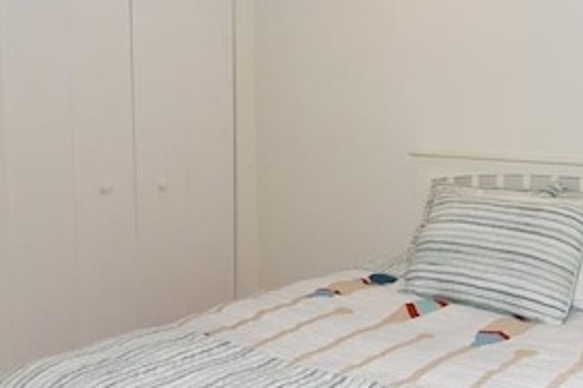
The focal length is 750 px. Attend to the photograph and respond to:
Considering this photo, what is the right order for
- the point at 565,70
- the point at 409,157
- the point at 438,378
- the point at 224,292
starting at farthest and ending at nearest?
the point at 224,292 → the point at 409,157 → the point at 565,70 → the point at 438,378

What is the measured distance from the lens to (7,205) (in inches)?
119

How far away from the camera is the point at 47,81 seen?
3.10 m

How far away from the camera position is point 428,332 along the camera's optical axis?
2032 mm

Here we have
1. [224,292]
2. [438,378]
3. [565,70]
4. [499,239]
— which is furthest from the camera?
[224,292]

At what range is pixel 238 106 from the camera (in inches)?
150

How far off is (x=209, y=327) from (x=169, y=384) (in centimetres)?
41

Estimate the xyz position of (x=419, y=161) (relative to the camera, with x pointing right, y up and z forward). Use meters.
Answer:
(0.56, 0.14, 3.19)

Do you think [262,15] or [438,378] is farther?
[262,15]

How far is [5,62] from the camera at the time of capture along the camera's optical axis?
297cm

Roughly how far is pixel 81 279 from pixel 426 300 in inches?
63.6

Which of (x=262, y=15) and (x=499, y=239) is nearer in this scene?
(x=499, y=239)

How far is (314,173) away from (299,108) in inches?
12.8

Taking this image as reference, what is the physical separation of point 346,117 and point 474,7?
0.80m

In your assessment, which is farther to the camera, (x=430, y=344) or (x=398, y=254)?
(x=398, y=254)

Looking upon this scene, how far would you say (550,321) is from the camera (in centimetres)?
208

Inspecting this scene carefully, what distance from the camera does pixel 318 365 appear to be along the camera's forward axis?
1785 mm

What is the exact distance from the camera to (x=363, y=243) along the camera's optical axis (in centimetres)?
346

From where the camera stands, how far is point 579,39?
2674 millimetres

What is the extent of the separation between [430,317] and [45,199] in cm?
172

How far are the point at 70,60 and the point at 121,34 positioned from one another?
266mm

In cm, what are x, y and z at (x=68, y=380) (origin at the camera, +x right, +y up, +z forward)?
(-49, -42, 174)

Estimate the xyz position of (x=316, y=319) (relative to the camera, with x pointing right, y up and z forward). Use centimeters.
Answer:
(8, -36, 213)
